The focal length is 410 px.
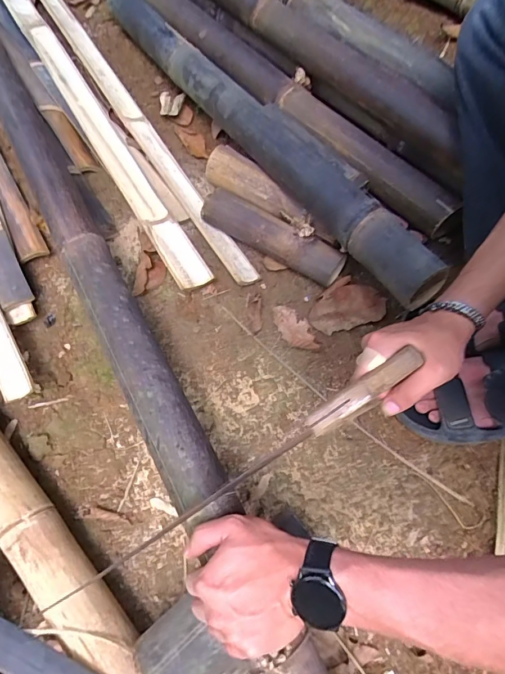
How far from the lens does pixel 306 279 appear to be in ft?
2.182

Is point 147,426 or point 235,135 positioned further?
point 235,135

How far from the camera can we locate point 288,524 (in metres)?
0.463

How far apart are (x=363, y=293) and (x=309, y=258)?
0.349 ft

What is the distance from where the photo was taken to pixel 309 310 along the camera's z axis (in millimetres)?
641

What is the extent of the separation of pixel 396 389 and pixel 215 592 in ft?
0.747

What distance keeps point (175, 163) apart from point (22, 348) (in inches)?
16.00

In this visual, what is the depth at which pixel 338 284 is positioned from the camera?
0.646m

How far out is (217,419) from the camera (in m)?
0.583

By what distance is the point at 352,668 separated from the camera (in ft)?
1.547

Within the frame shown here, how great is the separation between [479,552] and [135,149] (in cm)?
81.3

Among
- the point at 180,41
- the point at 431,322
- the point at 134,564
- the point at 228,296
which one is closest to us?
the point at 431,322

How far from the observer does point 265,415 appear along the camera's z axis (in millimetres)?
574

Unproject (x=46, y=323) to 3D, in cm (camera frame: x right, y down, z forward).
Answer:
(-31.3, -2.1, 63.0)

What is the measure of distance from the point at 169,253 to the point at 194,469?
0.364m

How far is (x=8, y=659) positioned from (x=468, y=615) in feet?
1.418

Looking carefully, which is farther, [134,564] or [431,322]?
[134,564]

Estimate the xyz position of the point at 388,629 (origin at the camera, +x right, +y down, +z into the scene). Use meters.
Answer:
(0.101, 0.217, 0.308)

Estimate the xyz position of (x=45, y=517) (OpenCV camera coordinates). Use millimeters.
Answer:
(-245, 213, 489)

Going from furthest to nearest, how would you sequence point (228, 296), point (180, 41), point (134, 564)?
point (180, 41), point (228, 296), point (134, 564)

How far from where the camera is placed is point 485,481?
53.6cm

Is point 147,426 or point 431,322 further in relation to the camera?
point 147,426

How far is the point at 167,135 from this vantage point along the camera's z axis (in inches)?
30.24
